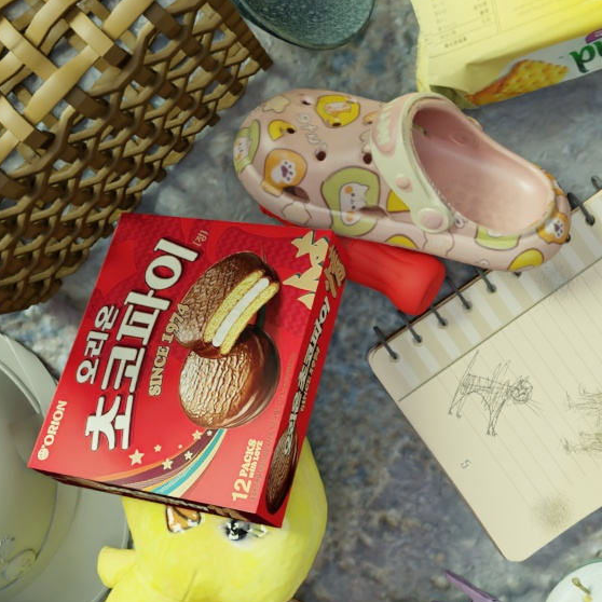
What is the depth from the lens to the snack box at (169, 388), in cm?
53.7
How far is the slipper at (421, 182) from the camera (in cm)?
55.4
